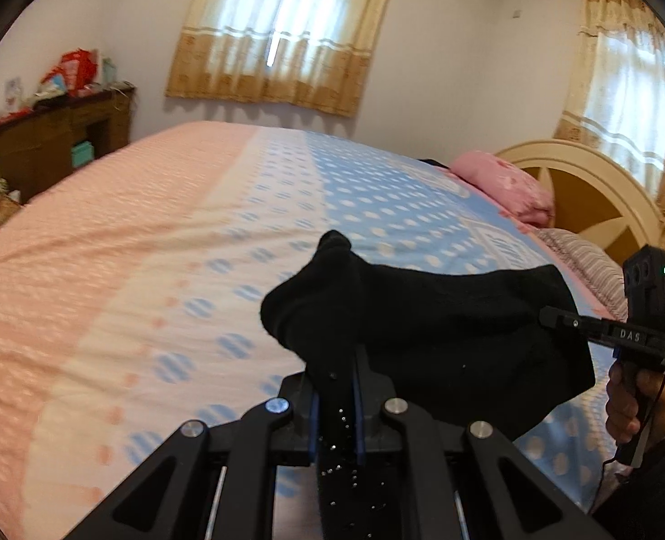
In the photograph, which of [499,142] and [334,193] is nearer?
[334,193]

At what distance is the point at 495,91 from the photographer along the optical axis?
1.579m

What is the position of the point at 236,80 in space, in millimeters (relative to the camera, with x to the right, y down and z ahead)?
(-721, -1428, 1630)

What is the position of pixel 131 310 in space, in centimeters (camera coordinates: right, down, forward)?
(-18.8, 3.6, 20.8)

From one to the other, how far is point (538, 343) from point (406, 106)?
91.78 inches

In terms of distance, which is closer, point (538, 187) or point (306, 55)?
point (538, 187)

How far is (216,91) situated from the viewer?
65.00 inches

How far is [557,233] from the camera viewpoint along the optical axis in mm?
858

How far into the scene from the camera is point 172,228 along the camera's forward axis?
0.330m

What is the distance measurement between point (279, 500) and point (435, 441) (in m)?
0.132

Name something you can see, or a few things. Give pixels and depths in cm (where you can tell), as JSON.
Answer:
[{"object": "brown desk", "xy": [59, 141]}, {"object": "bed", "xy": [164, 255], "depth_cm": 28.5}, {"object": "cream headboard", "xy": [594, 191]}, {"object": "pink pillow", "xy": [508, 187], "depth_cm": 105.2}]

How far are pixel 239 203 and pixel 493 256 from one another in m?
0.536

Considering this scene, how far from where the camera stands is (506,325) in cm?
18.0

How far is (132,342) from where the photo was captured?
18.2 cm

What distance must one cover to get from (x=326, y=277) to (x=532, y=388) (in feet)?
0.610

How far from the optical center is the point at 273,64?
1.622 m

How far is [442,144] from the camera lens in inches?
85.49

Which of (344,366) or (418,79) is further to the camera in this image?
(418,79)
